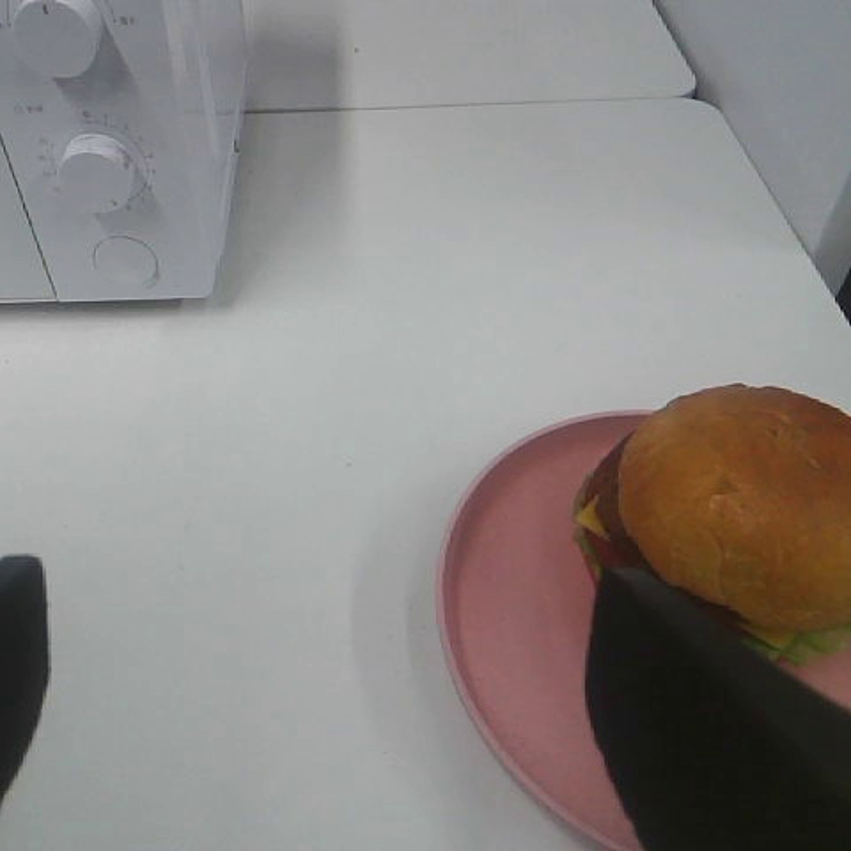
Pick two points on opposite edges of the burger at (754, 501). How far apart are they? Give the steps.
Actual size ≈ 8.7 cm
Endpoints: (708, 601), (805, 396)
Size in the image = √((805 − 708)² + (601 − 396)²) = 227 px
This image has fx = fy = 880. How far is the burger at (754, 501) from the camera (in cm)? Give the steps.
Distance from the camera = focal length × actual size / size in the image = 880 × 8.7 / 227 = 33.7 cm
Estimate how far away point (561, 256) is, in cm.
55.9
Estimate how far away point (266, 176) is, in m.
0.638
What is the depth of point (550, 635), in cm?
37.3
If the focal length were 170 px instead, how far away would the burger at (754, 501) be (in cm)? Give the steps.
Distance from the camera = focal length × actual size / size in the image = 170 × 8.7 / 227 = 6.5 cm
